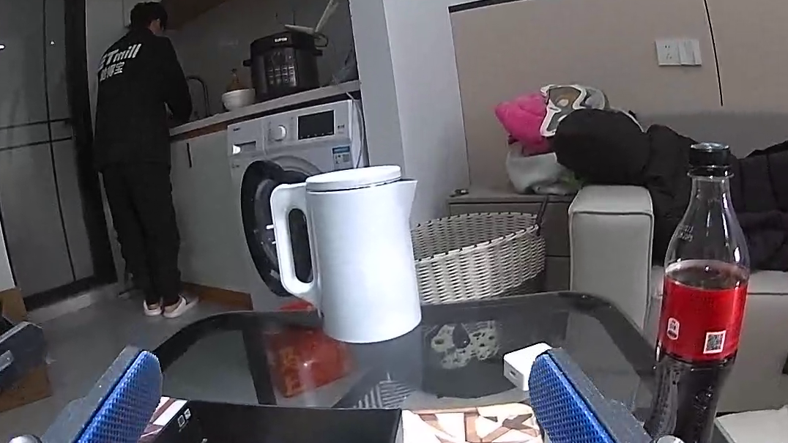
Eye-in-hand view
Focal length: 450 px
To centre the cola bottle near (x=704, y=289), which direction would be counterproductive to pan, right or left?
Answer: Left
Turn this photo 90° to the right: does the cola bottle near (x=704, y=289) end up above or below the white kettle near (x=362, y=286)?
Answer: Below
